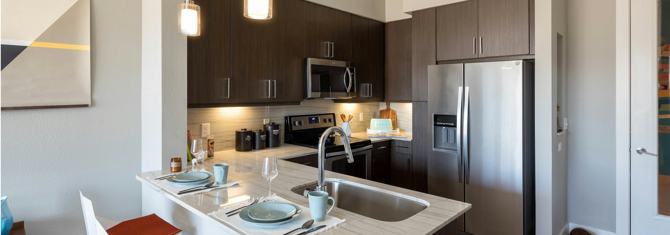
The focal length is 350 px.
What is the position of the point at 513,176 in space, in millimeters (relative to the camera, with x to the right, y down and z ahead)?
(1380, 456, 2682)

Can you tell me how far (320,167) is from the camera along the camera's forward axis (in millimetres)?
1525

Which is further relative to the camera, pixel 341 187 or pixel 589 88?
pixel 589 88

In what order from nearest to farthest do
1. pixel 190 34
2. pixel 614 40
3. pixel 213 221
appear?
1. pixel 213 221
2. pixel 190 34
3. pixel 614 40

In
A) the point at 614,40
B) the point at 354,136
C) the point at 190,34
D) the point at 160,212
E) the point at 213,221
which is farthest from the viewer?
the point at 354,136

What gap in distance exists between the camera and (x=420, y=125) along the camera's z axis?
3.33 meters

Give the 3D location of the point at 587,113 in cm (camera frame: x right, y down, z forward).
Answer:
(214, -3, 293)

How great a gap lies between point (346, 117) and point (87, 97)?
102 inches

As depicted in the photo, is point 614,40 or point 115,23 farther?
point 614,40

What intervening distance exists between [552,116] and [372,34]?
1.98 m

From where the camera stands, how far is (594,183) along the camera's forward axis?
294 cm

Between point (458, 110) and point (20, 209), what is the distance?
2990 mm

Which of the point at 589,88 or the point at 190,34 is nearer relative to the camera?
the point at 190,34

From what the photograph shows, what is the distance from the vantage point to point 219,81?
2.54 metres

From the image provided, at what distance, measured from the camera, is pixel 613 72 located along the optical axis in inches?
109

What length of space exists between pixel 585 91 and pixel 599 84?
0.35 ft

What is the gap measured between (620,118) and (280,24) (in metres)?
2.60

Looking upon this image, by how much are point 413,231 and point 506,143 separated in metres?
1.85

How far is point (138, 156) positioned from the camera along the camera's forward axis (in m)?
2.34

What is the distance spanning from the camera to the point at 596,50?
9.35 ft

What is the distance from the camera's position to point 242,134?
2883 mm

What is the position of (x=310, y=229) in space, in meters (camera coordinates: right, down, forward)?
(-0.08, 0.38, 1.17)

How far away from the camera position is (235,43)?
263 cm
